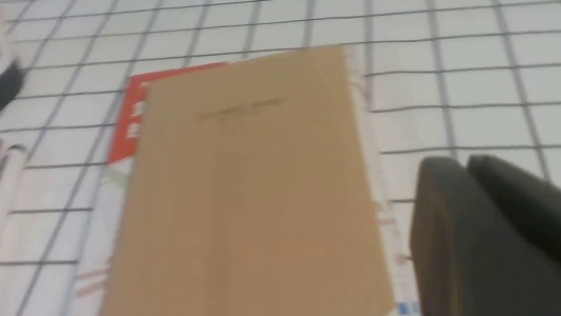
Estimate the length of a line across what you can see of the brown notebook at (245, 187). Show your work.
Physical span ≈ 13.8 cm
Endpoints: (130, 189), (367, 185)
Span in pixels = sqrt((367 - 130)^2 + (189 - 185)^2) = 237 px
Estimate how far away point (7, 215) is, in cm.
41.3
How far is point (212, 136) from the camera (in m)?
0.398
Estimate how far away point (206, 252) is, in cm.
32.8
